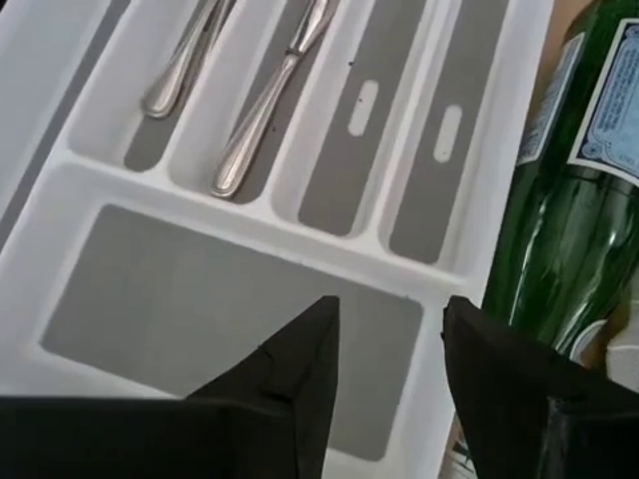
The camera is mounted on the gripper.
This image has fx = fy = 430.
Of the surface at (220, 123) and the surface at (260, 421), the one nearer the lens is the surface at (260, 421).
The camera sees the white compartmented organiser tray at (43, 198) at a depth of 242 millimeters.
In camera coordinates, the surface at (119, 269) has a depth of 267 millimeters.
The picture puts the surface at (29, 346) at a depth of 254 millimeters.
The z-distance from the camera to the surface at (320, 198) is 273 millimeters.
In the real scene, the surface at (320, 198) and the white compartmented organiser tray at (43, 198) are separated by 155 millimeters, point to point.
The surface at (289, 89) sits 290 millimeters from the camera.
